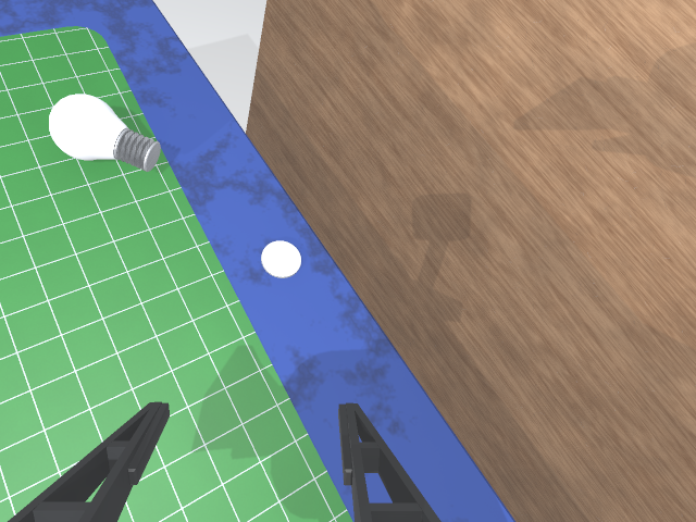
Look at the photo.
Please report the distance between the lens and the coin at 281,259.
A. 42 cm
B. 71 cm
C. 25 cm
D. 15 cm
C. 25 cm
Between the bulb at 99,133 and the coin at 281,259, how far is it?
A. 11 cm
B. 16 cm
A. 11 cm
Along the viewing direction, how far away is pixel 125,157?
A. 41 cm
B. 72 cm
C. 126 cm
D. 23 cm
D. 23 cm
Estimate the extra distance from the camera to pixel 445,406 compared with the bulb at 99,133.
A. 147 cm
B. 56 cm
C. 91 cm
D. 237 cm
B. 56 cm
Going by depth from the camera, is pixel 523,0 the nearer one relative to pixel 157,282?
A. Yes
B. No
B. No
